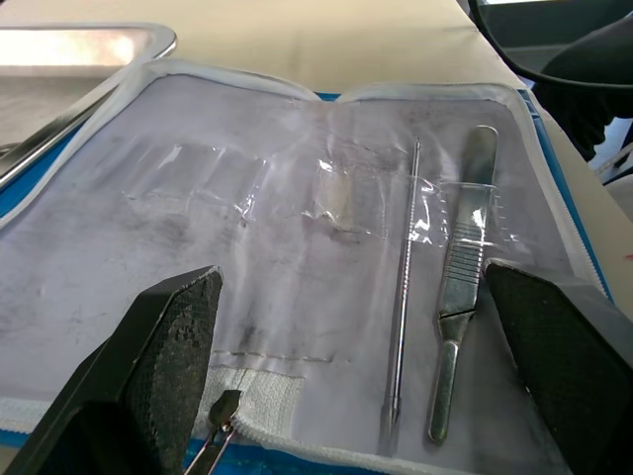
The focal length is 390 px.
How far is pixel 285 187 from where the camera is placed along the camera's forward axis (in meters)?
0.130

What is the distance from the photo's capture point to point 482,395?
0.084 metres

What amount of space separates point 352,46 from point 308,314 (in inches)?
7.58

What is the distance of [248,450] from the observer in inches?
3.05

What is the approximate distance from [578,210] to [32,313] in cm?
15.6

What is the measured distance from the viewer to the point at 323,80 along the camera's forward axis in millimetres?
195

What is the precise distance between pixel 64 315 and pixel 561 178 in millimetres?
154

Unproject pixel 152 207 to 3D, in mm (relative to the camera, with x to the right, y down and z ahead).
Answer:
(-52, -10, 125)

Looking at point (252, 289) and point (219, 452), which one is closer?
point (219, 452)

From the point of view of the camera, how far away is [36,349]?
0.305 feet

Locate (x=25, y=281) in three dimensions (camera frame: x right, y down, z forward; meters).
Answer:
(-0.080, 0.012, 0.107)

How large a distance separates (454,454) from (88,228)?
4.59 inches

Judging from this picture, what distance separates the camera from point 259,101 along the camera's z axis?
174mm

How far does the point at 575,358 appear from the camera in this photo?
0.216 ft

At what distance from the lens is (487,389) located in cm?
8.4

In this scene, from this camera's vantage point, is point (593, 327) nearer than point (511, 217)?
Yes

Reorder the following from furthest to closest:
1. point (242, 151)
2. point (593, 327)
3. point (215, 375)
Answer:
point (242, 151), point (215, 375), point (593, 327)
